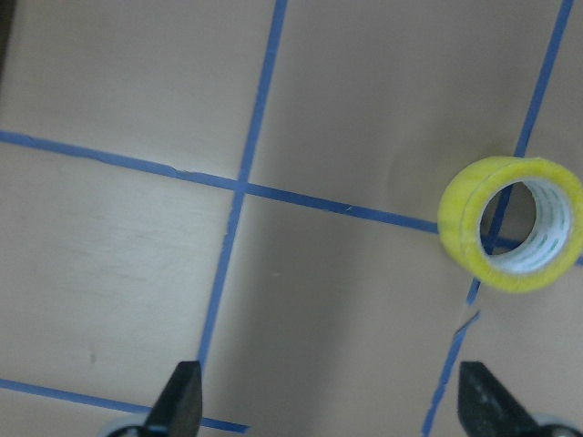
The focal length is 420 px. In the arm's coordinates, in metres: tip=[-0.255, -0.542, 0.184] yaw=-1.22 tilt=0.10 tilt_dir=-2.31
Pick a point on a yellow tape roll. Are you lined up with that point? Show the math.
Yellow tape roll: pixel (529, 268)
Spot straight below the gripper: (297, 243)
Gap right in the picture ≈ 0.190 m
Gap up in the picture ≈ -0.020 m
Picture right, in the arm's axes = (cos(yaw), sin(yaw)) = (cos(-1.22), sin(-1.22)) = (0.344, -0.939)
Picture up, in the arm's axes = (-sin(yaw), cos(yaw)) = (0.939, 0.344)
Move = gap right · picture right + gap up · picture up = 0.190 · (0.344, -0.939) + (-0.020) · (0.939, 0.344) = (0.047, -0.185) m
Goal = tip + move = (-0.255, -0.542) + (0.047, -0.185) = (-0.208, -0.727) m
Distance to move = √(0.047² + (-0.185)²) = 0.191 m
Lined up (within 0.02 m)? 0.191 ≥ 0.02, so no
